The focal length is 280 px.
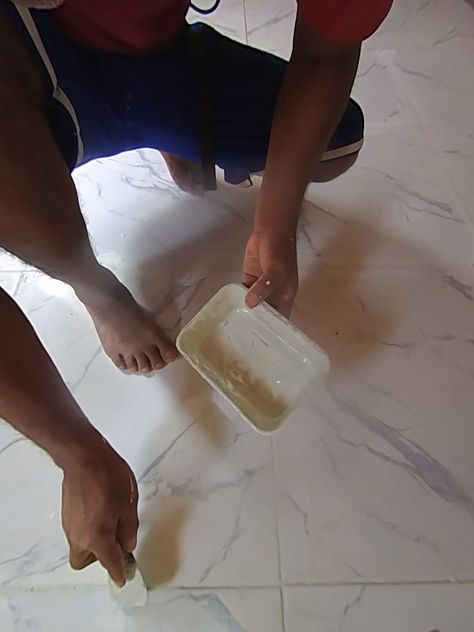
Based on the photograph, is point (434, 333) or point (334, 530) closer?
point (334, 530)

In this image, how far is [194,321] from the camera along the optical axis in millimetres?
364

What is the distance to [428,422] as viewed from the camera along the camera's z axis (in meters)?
0.457

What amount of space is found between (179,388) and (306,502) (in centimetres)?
25.8

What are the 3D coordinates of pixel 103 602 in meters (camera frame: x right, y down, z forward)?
(-0.170, 0.364, 0.354)

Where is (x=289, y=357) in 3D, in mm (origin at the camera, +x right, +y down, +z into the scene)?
(71, 56, 375)

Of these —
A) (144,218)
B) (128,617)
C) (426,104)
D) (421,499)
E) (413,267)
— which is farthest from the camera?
(426,104)

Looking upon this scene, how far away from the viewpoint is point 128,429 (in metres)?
0.446

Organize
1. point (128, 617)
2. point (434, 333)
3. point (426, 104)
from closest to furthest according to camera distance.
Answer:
1. point (128, 617)
2. point (434, 333)
3. point (426, 104)

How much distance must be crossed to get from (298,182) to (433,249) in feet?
1.389

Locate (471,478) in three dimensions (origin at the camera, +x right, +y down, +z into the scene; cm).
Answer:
(35.4, 24.5, 42.0)

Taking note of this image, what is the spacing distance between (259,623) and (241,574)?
0.052 m

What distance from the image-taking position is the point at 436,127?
0.745 metres

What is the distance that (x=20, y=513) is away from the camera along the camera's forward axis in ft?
1.309

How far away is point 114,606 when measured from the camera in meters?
0.352

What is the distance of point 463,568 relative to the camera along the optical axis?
1.227 feet

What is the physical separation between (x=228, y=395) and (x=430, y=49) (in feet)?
4.438

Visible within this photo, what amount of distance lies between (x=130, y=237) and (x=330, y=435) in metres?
0.568

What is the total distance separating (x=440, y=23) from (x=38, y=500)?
175.8 cm

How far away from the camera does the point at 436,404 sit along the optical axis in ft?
1.541

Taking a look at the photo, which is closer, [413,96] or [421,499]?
[421,499]

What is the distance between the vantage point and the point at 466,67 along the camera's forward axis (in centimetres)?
90.4
